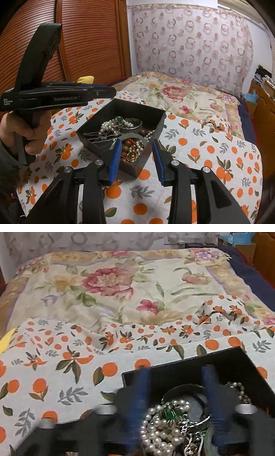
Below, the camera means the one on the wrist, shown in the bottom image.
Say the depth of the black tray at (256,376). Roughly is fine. Its depth is about 18 centimetres.
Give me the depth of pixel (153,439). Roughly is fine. I'd estimate 17 centimetres.
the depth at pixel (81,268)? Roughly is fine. Looks like 107 centimetres.
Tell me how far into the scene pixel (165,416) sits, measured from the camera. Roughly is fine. It's about 19 centimetres away.
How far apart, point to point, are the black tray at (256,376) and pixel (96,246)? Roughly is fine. Looks like 194 centimetres.
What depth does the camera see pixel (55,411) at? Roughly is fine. Pixel (55,411) sits about 22 centimetres away.
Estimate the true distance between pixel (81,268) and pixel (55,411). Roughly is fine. It's about 101 centimetres.
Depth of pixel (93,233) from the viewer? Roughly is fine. It's about 168 centimetres away.
